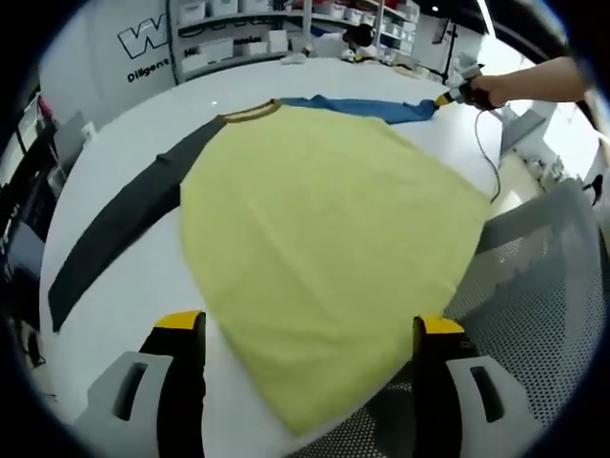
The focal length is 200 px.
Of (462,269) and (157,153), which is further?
(157,153)

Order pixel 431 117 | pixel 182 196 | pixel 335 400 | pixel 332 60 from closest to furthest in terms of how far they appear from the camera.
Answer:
pixel 335 400, pixel 182 196, pixel 431 117, pixel 332 60

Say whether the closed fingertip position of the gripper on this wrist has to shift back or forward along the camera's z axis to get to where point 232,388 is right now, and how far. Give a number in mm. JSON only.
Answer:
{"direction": "back", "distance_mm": 23}

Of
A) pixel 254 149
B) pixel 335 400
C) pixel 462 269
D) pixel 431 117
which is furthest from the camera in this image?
pixel 431 117

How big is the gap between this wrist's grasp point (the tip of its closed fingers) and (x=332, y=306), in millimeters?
29

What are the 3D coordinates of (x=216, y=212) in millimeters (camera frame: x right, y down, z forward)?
(-93, -16, 189)

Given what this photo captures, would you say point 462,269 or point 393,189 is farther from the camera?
point 393,189

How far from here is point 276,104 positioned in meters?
0.35

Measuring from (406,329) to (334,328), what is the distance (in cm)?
5.9

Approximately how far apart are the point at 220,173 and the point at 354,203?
16.0cm

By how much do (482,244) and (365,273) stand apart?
172 mm

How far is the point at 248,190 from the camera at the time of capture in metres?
0.21

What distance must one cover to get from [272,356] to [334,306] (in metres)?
0.06

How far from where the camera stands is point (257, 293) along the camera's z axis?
0.15m

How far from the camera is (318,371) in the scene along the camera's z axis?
4.51 inches

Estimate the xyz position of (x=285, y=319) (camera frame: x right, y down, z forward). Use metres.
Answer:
(-0.017, 0.066, 0.136)

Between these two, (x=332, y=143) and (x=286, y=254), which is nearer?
(x=286, y=254)

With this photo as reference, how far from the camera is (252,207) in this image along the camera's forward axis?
0.638 ft

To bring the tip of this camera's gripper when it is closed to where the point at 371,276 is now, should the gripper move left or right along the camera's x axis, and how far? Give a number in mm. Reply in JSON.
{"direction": "right", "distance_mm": 54}

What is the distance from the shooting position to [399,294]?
0.15 metres

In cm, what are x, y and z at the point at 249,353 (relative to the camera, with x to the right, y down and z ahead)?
(-4.2, 8.8, 11.9)

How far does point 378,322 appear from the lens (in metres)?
0.14

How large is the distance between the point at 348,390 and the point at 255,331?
8.0 cm

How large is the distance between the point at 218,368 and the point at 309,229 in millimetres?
140

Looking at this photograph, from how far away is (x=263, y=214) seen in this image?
0.19 metres

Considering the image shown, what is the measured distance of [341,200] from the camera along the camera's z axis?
205 millimetres

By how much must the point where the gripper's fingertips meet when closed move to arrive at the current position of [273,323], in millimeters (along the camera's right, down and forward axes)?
(-23, 18, 9)
